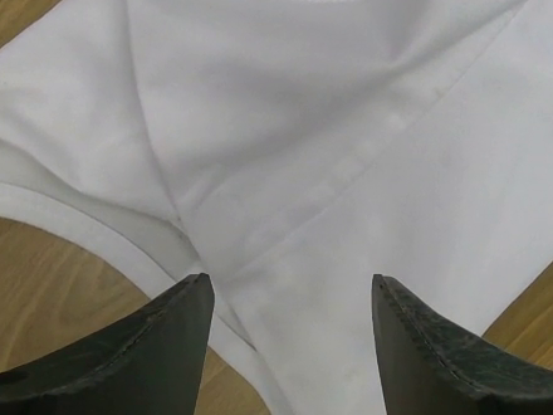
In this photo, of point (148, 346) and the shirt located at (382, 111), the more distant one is the shirt located at (382, 111).
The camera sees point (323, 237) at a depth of 0.21 metres.
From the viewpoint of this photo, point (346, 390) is 0.23 metres away.
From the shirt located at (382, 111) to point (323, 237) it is 0.06 metres.
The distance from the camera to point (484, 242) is 0.22 metres.
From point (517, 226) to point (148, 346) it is 0.18 metres.
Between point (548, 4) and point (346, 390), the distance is 0.19 metres.
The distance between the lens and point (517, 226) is 0.22 metres.
